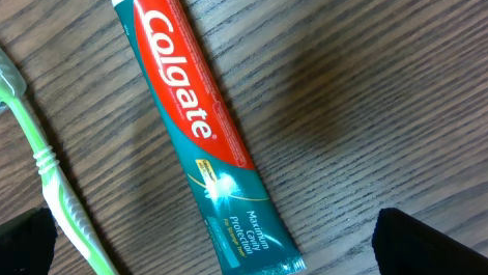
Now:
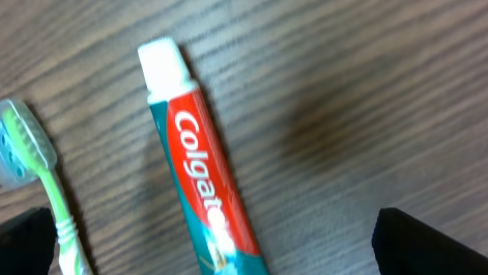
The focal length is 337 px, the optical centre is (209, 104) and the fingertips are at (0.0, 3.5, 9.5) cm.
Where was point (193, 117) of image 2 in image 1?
[165, 16]
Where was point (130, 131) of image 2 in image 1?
[102, 48]
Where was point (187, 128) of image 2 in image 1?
[159, 29]
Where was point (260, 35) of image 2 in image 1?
out of view
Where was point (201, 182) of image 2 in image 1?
[181, 90]
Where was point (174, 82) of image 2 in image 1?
out of view
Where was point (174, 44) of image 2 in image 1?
out of view
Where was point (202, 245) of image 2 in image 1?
[190, 162]
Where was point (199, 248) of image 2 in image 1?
[186, 166]
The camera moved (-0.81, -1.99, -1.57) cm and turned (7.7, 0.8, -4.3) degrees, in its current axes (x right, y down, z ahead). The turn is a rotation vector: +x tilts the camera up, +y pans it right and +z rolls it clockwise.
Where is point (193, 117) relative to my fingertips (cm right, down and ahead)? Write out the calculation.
Match in image 1: (165, 16)
Lens distortion: small
With the camera's turn undone = (165, 16) rotated by (-7.7, -0.8, 4.3) degrees = (166, 60)
Disparity in y = 60 − 117 = -57 px
Pixels from centre = 60 − 104 = -44 px
Depth = (focal length × move down − pixels from centre × move ahead) ÷ disparity = (337 × (-1.99) − (-44) × (-1.57)) ÷ (-57) = (-670.63 − 69.08) ÷ (-57) = -739.71 ÷ (-57) = 13.0 cm
Right of the camera = (x − centre x) × depth ÷ focal length = (193 − 209) × 13.0 ÷ 337 = -0.6 cm
Down from the camera = (y − centre y) × depth ÷ focal length = (117 − 104) × 13.0 ÷ 337 = 0.5 cm
Offset = (right, down, depth) − fingertips = (-0.6, 0.5, 13.0) − (0.0, 3.5, 9.5) = (-0.6, -3.0, 3.5) cm
Between the fingers? no
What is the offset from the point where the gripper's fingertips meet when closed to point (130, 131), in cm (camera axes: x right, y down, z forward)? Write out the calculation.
Match in image 1: (102, 48)
Lens distortion: small
With the camera's turn undone = (102, 48) rotated by (-7.7, -0.8, 4.3) degrees = (101, 86)
Disparity in y = 86 − 131 = -45 px
Pixels from centre = 86 − 104 = -18 px
Depth = (focal length × move down − pixels from centre × move ahead) ÷ disparity = (337 × (-1.99) − (-18) × (-1.57)) ÷ (-45) = (-670.63 − 28.26) ÷ (-45) = -698.89 ÷ (-45) = 15.5 cm
Right of the camera = (x − centre x) × depth ÷ focal length = (130 − 209) × 15.5 ÷ 337 = -3.6 cm
Down from the camera = (y − centre y) × depth ÷ focal length = (131 − 104) × 15.5 ÷ 337 = 1.2 cm
Offset = (right, down, depth) − fingertips = (-3.6, 1.2, 15.5) − (0.0, 3.5, 9.5) = (-3.6, -2.3, 6.0) cm
Between the fingers? no
